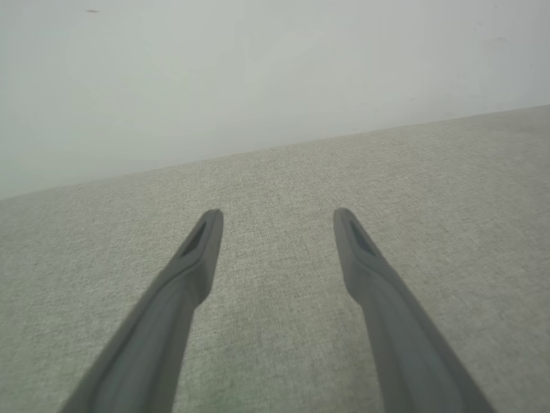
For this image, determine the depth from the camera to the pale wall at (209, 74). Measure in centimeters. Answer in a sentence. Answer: Along the camera's viewing axis, the pale wall at (209, 74) is 42.6 centimeters out.
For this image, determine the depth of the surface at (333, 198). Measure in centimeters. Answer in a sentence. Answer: Along the camera's viewing axis, the surface at (333, 198) is 22.3 centimeters out.
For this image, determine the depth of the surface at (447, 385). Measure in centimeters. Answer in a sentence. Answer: Along the camera's viewing axis, the surface at (447, 385) is 5.1 centimeters out.
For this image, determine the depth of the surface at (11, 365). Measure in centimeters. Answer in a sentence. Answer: Along the camera's viewing axis, the surface at (11, 365) is 14.1 centimeters out.
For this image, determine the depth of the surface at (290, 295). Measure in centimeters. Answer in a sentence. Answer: Along the camera's viewing axis, the surface at (290, 295) is 15.5 centimeters out.
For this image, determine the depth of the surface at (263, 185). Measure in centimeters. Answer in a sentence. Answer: Along the camera's viewing axis, the surface at (263, 185) is 25.5 centimeters out.
